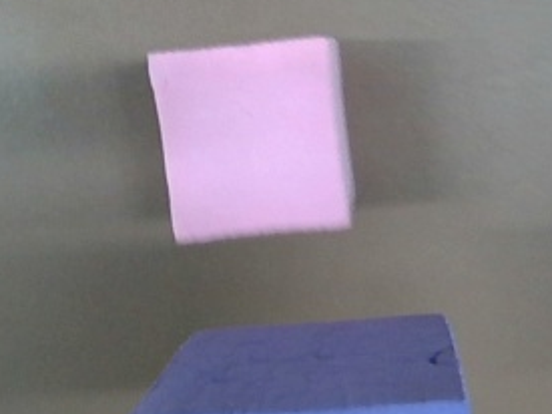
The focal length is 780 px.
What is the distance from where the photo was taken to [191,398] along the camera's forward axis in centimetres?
13.5

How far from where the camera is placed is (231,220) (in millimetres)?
256

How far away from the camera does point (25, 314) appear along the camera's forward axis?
33.9 centimetres

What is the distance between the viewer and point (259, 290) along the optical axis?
12.79 inches

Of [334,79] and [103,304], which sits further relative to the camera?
[103,304]

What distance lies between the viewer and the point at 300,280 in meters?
0.322

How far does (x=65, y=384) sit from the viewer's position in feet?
1.121

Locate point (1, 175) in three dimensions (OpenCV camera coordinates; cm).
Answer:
(-11.0, -1.3, 33.0)

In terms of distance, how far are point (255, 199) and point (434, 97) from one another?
0.306ft

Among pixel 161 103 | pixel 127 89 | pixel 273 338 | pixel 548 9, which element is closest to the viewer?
pixel 273 338

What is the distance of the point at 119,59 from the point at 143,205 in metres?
0.059

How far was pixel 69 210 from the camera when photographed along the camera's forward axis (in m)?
0.329

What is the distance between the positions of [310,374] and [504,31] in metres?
0.202

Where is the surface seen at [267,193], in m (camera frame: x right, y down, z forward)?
(-0.002, -0.004, 0.253)

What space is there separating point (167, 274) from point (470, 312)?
12.6 centimetres

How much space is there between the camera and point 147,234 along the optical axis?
1.071 ft

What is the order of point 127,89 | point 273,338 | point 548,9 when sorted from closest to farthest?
point 273,338
point 548,9
point 127,89

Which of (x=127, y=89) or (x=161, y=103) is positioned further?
(x=127, y=89)

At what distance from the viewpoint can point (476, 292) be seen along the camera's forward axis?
1.030 ft

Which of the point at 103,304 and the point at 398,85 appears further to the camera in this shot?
the point at 103,304

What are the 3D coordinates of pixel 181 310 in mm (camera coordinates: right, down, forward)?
(-38, 43, 330)

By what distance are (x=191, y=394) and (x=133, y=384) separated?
8.28 inches

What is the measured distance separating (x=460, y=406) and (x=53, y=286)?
0.804 ft
